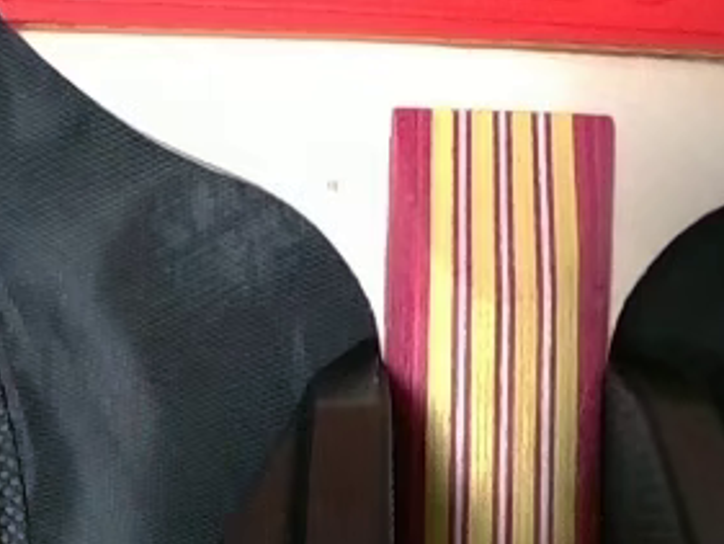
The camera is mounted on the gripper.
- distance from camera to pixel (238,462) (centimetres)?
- It's about 14 centimetres away.
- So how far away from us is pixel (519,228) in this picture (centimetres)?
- About 12 centimetres from the camera.
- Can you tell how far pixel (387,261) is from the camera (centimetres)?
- 12 centimetres, roughly.
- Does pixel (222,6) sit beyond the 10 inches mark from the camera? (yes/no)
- no
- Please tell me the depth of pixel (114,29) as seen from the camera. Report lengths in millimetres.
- Estimated at 127 millimetres.
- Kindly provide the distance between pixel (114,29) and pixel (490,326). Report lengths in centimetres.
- Close to 6 centimetres.
